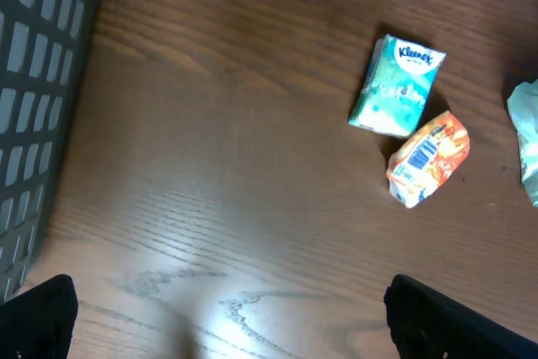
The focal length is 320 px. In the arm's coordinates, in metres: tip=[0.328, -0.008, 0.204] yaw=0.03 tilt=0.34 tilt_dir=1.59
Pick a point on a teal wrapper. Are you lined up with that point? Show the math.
Teal wrapper: pixel (525, 101)
Spot straight below the gripper: (225, 190)
Offset right in the picture ≈ 0.255 m
Offset up in the picture ≈ 0.081 m
Picture right, in the arm's axes = (cos(yaw), sin(yaw)) = (cos(0.03), sin(0.03)) = (1.000, 0.030)
Picture up, in the arm's axes = (-sin(yaw), cos(yaw)) = (-0.030, 1.000)
Move = offset right × picture right + offset up × picture up = 0.255 × (1.000, 0.030) + 0.081 × (-0.030, 1.000) = (0.253, 0.089) m
New position = tip + move = (0.328, -0.008) + (0.253, 0.089) = (0.581, 0.081) m
Distance to move = √(0.253² + 0.089²) = 0.268 m
Lined up (within 0.02 m)? 0.268 ≥ 0.02, so no
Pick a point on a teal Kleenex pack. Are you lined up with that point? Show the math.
Teal Kleenex pack: pixel (405, 64)
Spot straight below the gripper: (225, 190)
Offset right in the picture ≈ 0.143 m
Offset up in the picture ≈ 0.108 m
Picture right, in the arm's axes = (cos(yaw), sin(yaw)) = (cos(0.03), sin(0.03)) = (1.000, 0.030)
Picture up, in the arm's axes = (-sin(yaw), cos(yaw)) = (-0.030, 1.000)
Move = offset right × picture right + offset up × picture up = 0.143 × (1.000, 0.030) + 0.108 × (-0.030, 1.000) = (0.140, 0.112) m
New position = tip + move = (0.328, -0.008) + (0.140, 0.112) = (0.468, 0.104) m
Distance to move = √(0.140² + 0.112²) = 0.179 m
Lined up (within 0.02 m)? 0.179 ≥ 0.02, so no
